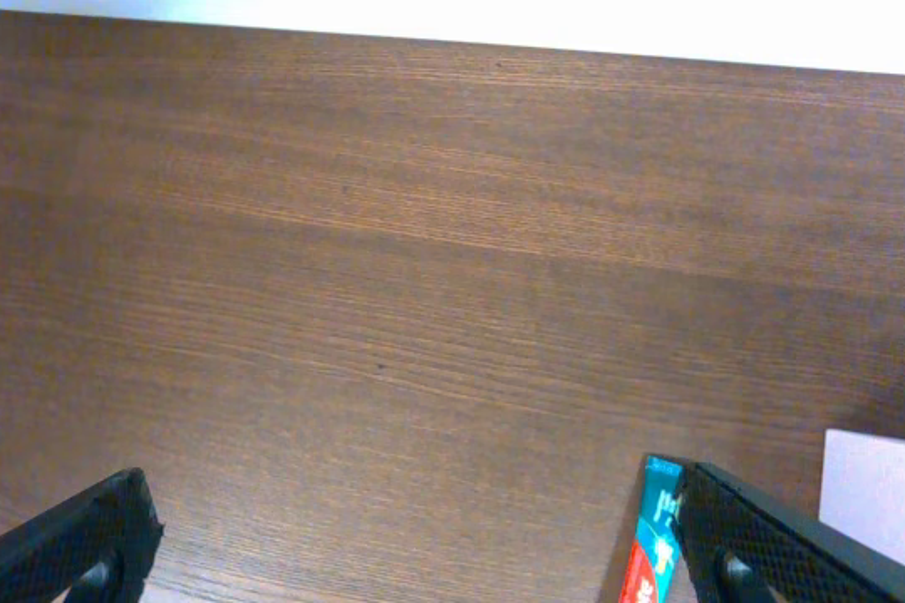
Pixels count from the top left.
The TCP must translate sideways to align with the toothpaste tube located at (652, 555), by 0.138 meters to the right.
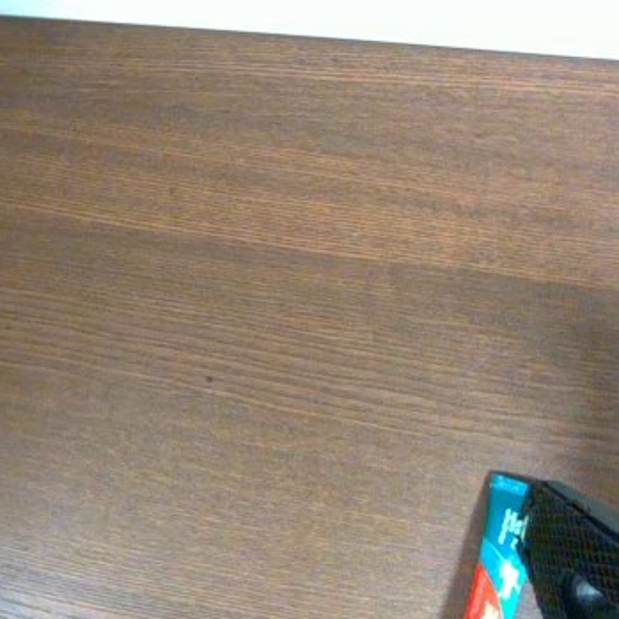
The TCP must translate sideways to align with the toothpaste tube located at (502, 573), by 0.141 meters to the right.
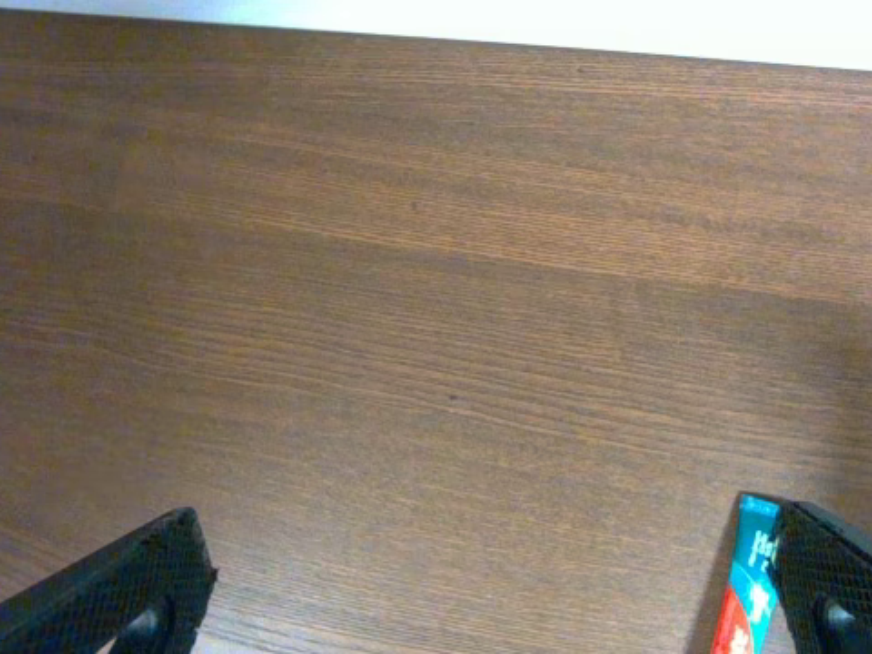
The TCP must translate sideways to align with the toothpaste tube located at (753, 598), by 0.141 meters to the right.
